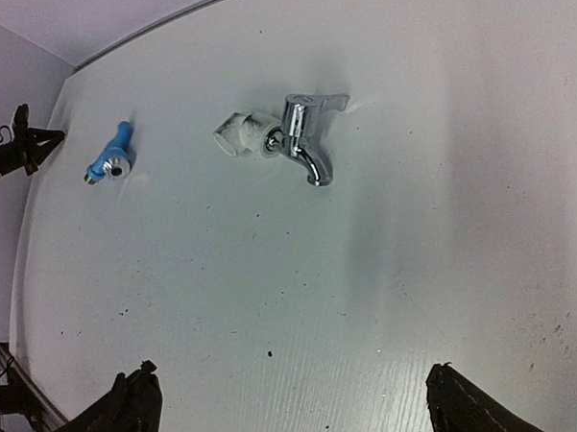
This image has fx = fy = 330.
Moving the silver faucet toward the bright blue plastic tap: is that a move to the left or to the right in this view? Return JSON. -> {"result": "left"}
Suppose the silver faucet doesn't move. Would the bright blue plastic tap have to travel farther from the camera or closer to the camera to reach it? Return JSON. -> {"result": "closer"}
